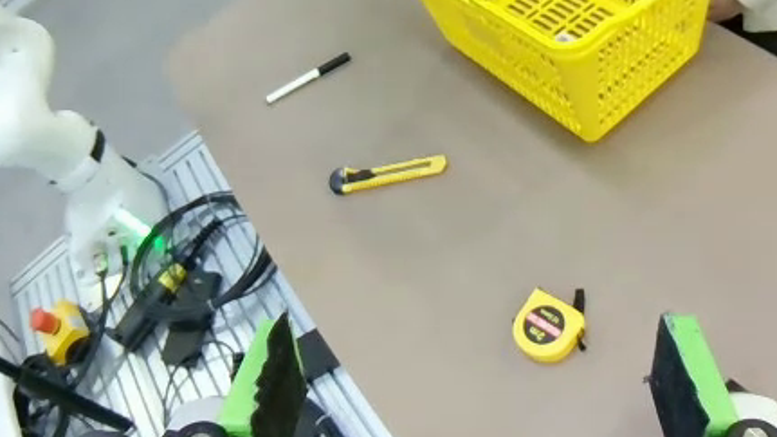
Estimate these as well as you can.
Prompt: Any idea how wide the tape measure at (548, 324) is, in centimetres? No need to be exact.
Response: 6 cm

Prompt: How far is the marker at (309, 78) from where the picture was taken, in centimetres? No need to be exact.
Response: The depth is 91 cm.

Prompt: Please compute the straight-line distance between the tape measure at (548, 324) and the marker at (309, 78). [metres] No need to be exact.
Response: Somewhere around 0.51 m.

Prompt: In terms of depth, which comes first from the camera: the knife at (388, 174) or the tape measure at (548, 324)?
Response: the tape measure

